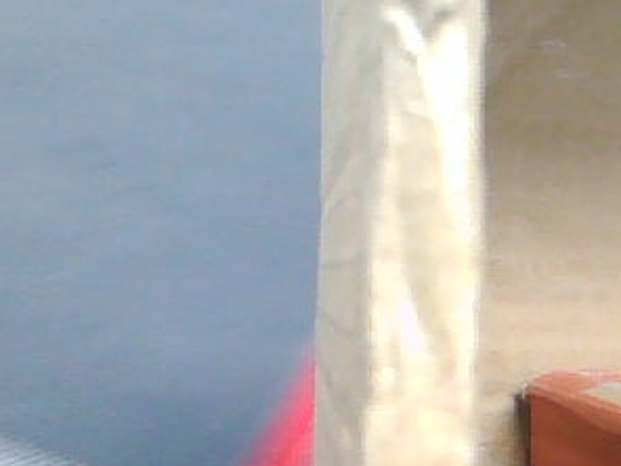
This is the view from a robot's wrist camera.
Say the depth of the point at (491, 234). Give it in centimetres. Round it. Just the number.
27

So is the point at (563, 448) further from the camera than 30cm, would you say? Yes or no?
no

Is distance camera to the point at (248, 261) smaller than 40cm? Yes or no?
no

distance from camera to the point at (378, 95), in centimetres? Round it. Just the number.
8

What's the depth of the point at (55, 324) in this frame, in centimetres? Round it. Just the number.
65

